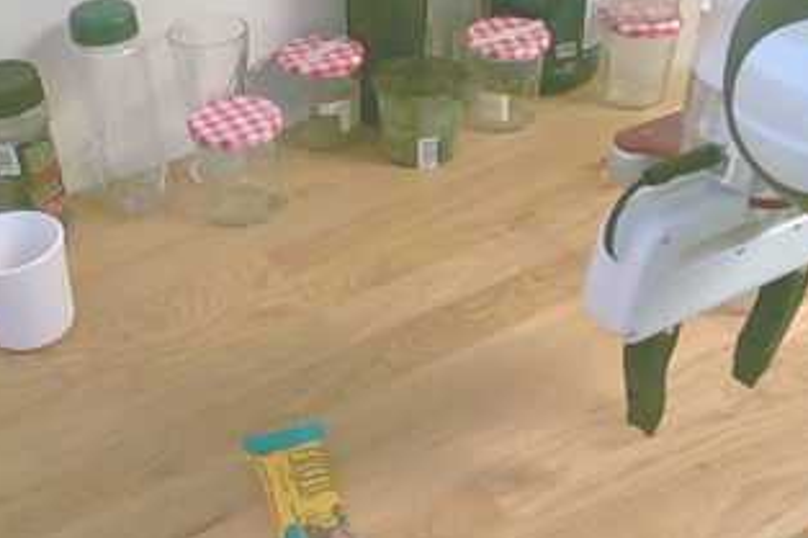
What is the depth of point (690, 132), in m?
0.513
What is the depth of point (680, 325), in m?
0.553
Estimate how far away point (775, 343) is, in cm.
61.6
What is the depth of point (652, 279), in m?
0.505
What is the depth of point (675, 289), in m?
0.520
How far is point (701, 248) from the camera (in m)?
0.518
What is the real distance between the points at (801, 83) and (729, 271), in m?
0.199
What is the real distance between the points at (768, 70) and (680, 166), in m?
0.130
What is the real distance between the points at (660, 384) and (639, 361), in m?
0.017
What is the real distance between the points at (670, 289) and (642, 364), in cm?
7.3
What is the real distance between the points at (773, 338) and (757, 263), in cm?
8.8
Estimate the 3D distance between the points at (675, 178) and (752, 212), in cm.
5.2
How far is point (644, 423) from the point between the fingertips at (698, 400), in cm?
4.9
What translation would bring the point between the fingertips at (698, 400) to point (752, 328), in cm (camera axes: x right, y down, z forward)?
3.2, -4.5, -0.4
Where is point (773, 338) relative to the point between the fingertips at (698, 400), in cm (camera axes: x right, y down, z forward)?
3.9, -3.9, -1.5
